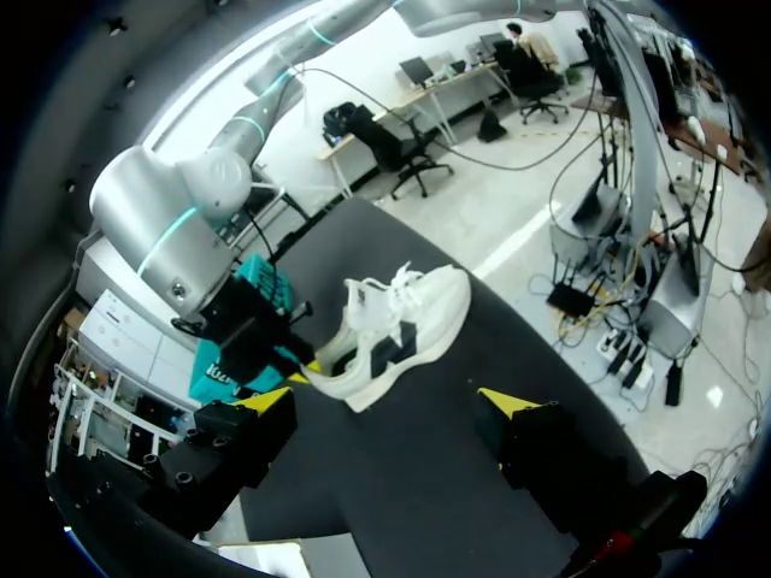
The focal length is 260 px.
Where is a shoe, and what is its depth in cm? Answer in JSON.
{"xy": [400, 325], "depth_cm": 35.7}
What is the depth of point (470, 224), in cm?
166.7
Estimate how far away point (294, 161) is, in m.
2.666
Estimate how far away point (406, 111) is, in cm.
256.5
